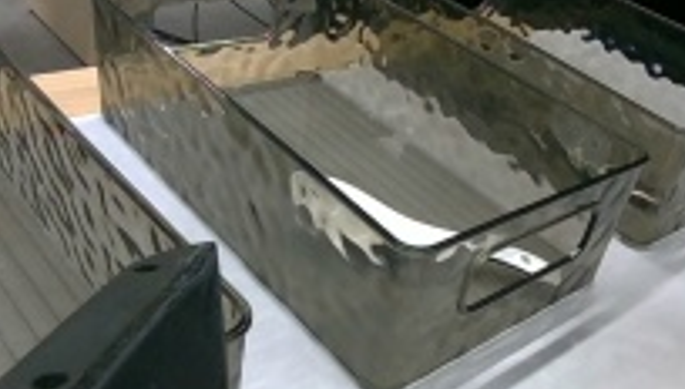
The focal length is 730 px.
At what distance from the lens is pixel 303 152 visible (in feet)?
1.414

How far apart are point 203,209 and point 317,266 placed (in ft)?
0.309

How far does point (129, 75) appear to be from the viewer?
389 mm

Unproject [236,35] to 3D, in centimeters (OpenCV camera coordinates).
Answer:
(-6.4, -9.9, 47.3)

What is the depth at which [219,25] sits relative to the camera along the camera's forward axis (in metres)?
0.463

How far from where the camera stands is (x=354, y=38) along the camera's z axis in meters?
0.475

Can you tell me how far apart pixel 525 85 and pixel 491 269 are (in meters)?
0.098

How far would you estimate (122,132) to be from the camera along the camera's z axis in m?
0.417

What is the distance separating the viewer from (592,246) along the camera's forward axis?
33.0 centimetres

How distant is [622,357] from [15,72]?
286mm

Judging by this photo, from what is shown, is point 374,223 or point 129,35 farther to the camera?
point 129,35

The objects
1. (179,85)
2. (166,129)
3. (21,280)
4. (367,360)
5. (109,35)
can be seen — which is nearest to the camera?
(367,360)

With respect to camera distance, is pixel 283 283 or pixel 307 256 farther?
pixel 283 283

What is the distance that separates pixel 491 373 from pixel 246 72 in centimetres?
27.3

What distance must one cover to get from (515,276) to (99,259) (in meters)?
0.186

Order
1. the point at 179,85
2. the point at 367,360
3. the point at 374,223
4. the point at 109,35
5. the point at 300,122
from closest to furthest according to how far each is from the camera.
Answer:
the point at 374,223
the point at 367,360
the point at 179,85
the point at 109,35
the point at 300,122

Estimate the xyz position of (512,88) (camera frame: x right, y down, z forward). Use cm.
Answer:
(9.0, -5.6, 37.8)

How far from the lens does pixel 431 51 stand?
42.1cm

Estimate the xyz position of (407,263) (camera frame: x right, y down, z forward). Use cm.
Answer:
(2.3, 2.3, 24.4)

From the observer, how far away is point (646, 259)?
0.385 metres

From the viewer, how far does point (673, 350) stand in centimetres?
32.6

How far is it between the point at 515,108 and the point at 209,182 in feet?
0.525

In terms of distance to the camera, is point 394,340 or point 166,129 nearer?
point 394,340
